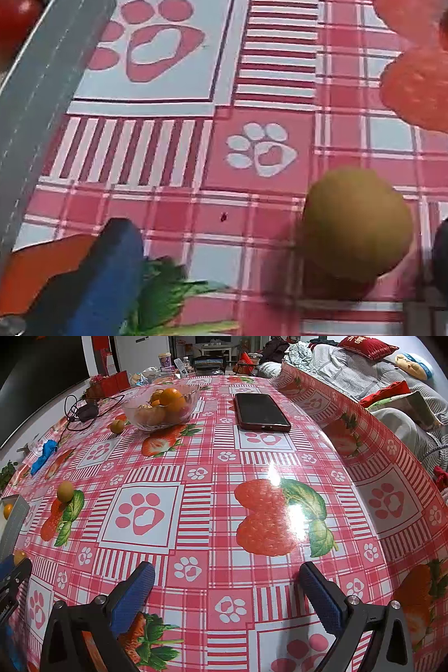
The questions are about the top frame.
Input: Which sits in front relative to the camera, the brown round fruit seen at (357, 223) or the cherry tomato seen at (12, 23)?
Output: The brown round fruit.
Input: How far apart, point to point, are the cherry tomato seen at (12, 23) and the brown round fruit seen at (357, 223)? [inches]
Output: 5.3 in.
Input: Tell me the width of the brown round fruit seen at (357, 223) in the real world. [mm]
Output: 26 mm.
